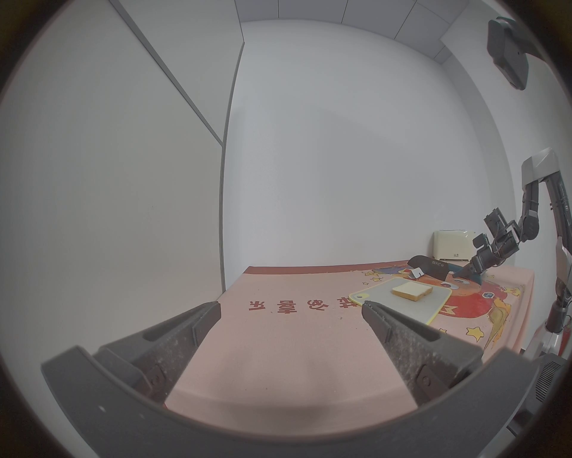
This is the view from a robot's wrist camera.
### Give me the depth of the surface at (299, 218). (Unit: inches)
27.5 in

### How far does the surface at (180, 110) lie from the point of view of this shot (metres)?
0.194 m

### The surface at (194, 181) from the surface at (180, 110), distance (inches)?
5.3 in

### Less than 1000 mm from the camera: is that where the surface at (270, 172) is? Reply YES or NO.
YES

